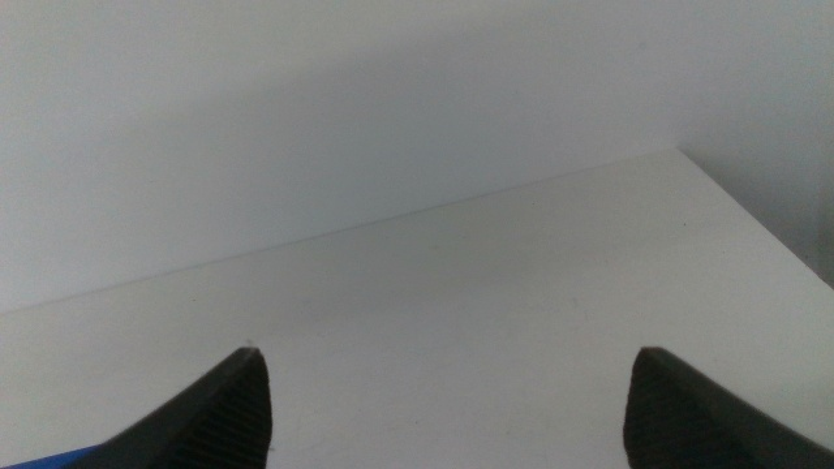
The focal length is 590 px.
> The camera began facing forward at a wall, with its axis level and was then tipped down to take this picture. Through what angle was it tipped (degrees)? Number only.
25
